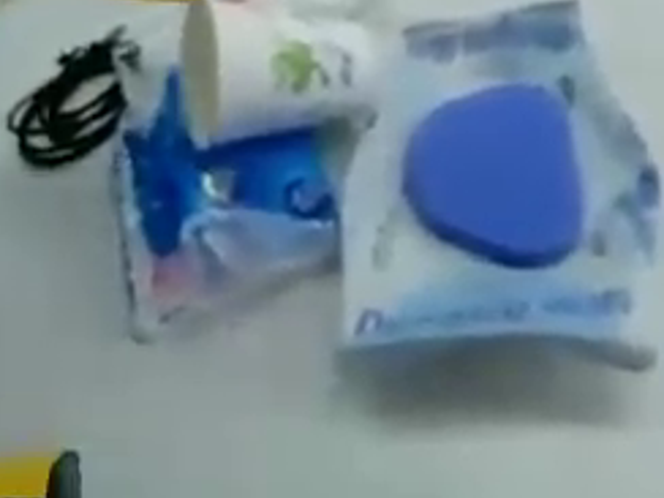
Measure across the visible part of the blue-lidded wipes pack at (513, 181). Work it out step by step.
True size ~ 13.2 cm
Endpoints: (350, 176), (660, 186)
Size in pixels = sqrt((660 - 350)**2 + (186 - 176)**2) = 310 px
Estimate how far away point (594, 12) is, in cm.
34.0
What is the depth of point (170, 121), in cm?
27.3
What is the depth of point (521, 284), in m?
0.20
